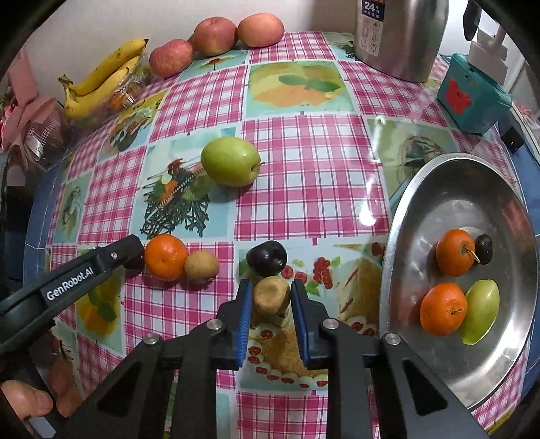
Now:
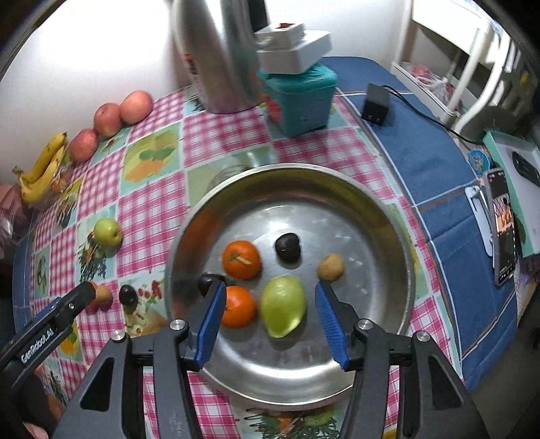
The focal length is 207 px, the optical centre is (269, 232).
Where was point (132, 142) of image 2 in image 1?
[259, 63]
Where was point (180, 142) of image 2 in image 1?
[346, 83]
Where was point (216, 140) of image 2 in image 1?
[394, 100]
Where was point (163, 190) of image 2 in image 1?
[332, 129]
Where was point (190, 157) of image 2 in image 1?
[368, 105]
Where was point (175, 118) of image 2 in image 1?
[323, 56]
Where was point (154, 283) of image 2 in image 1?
[321, 261]
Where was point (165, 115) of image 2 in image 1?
[305, 49]
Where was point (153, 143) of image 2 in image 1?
[300, 71]
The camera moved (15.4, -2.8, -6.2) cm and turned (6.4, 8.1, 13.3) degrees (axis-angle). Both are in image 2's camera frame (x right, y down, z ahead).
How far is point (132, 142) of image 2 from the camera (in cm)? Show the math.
In image 1: (259, 63)
Lens distortion: too large to triangulate
Estimated depth ≈ 29.0 cm
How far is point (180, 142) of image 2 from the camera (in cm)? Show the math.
In image 1: (346, 83)
Lens distortion: too large to triangulate
Estimated depth ≈ 27.0 cm
